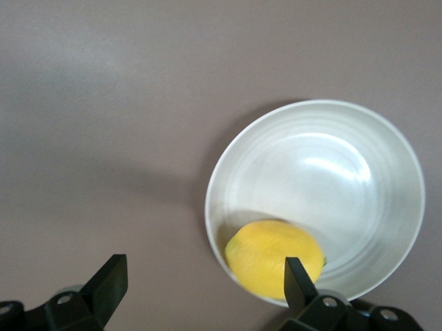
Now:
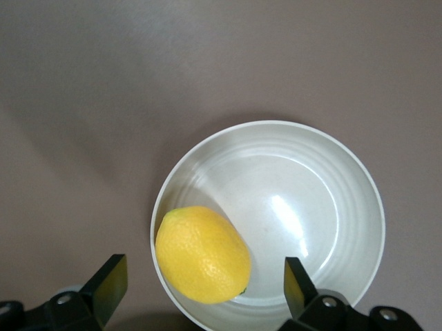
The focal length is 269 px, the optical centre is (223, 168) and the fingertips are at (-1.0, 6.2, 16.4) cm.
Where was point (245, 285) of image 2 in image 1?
[322, 259]
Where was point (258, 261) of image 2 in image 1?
[321, 229]
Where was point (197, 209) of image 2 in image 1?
[245, 230]
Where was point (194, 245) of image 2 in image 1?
[261, 261]
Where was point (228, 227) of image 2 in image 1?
[277, 226]
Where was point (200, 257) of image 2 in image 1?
[272, 267]
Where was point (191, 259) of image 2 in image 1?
[266, 273]
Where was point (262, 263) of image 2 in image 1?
[325, 228]
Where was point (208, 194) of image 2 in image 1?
[245, 209]
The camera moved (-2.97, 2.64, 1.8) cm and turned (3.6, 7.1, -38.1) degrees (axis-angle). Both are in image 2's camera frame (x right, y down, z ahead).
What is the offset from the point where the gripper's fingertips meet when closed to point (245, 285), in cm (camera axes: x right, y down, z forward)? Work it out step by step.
Match in image 1: (322, 259)
Lens distortion: small
Without the rotation = (322, 259) rotated by (-3.6, -7.1, 38.1) degrees = (208, 307)
Shift in x = 208 − 245 = -37 px
Pixels from centre = 208 − 223 = -15 px
Depth = (focal length × move right − pixels from centre × move ahead) / shift = (269 × (-2.97) − (-15) × 1.8) / (-37) = (-798.93 − (-27)) / (-37) = -771.93 / (-37) = 20.9 cm
Right of the camera = (x − centre x) × depth / focal length = (245 − 223) × 20.9 / 269 = 1.7 cm
Down from the camera = (y − centre y) × depth / focal length = (285 − 168) × 20.9 / 269 = 9.1 cm
From the fingertips = (right, down, depth) − fingertips = (1.7, 9.1, 20.9) − (-1.0, 6.2, 16.4) = (2.7, 2.9, 4.5) cm
Between the fingers? no
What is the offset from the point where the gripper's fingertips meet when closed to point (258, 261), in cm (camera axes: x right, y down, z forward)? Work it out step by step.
Match in image 1: (321, 229)
Lens distortion: small
Without the rotation = (321, 229) rotated by (-3.6, -7.1, 38.1) degrees = (226, 281)
Shift in x = 226 − 258 = -32 px
Pixels from centre = 226 − 223 = 3 px
Depth = (focal length × move right − pixels from centre × move ahead) / shift = (269 × (-2.97) − 3 × 1.8) / (-32) = (-798.93 − 5.4) / (-32) = -804.33 / (-32) = 25.1 cm
Right of the camera = (x − centre x) × depth / focal length = (258 − 223) × 25.1 / 269 = 3.3 cm
Down from the camera = (y − centre y) × depth / focal length = (261 − 168) × 25.1 / 269 = 8.7 cm
From the fingertips = (right, down, depth) − fingertips = (3.3, 8.7, 25.1) − (-1.0, 6.2, 16.4) = (4.3, 2.5, 8.7) cm
Between the fingers? no
